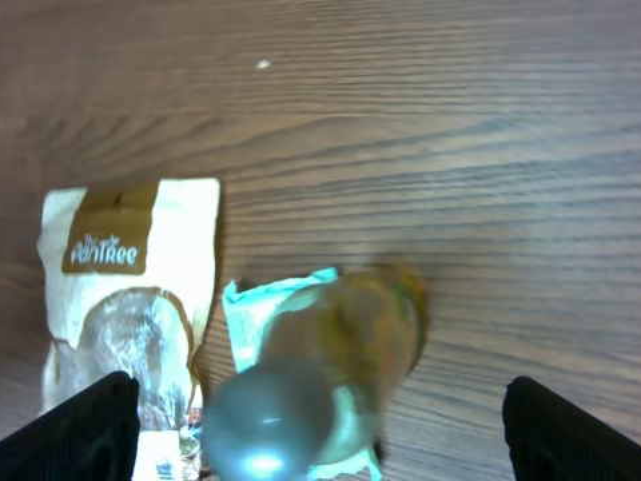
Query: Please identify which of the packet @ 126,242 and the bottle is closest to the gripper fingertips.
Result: bottle
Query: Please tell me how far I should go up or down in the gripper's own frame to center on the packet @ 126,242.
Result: 0.050 m down
